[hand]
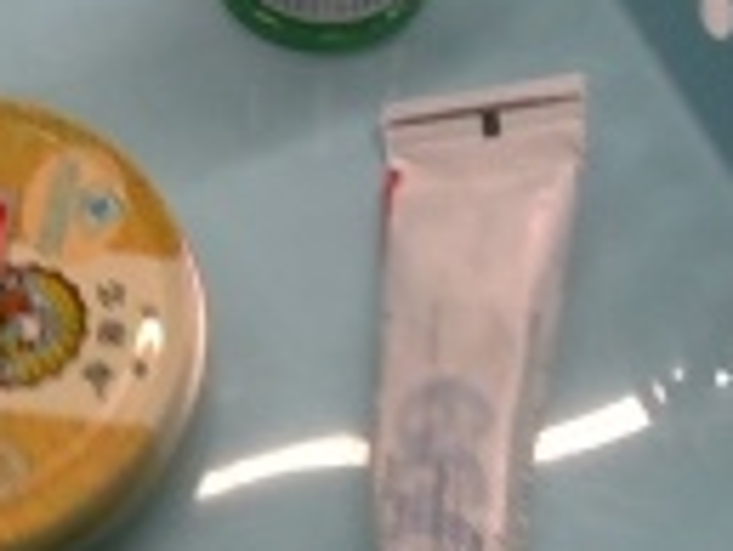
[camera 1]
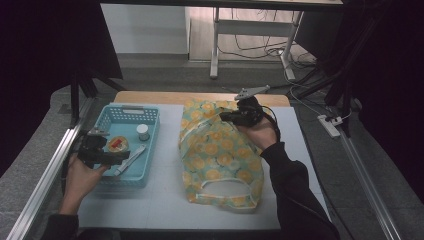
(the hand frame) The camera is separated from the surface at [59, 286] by 171 millimeters.
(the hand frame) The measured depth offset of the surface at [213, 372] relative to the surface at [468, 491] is 25 millimeters.
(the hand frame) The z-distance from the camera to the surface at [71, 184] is 178 millimeters.
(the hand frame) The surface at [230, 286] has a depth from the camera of 198 millimeters.
